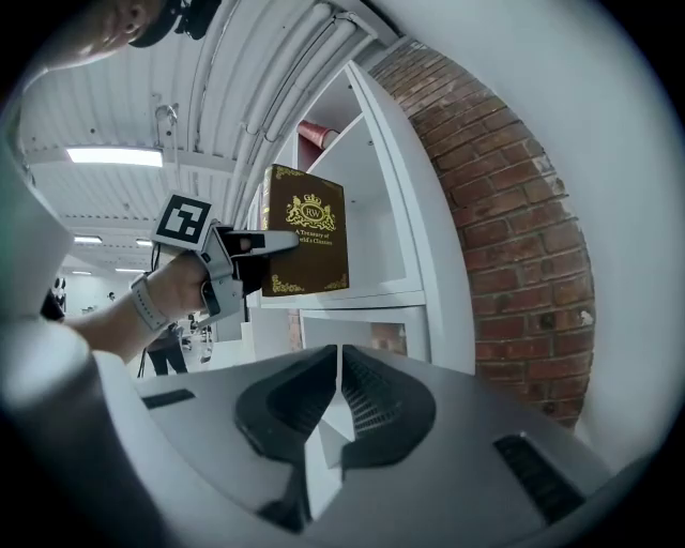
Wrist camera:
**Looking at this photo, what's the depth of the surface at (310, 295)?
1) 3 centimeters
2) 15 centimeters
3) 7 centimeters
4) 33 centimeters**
4) 33 centimeters

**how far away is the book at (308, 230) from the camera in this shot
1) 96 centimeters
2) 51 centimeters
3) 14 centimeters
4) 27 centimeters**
4) 27 centimeters

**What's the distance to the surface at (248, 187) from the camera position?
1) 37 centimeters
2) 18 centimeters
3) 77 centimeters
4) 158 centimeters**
4) 158 centimeters

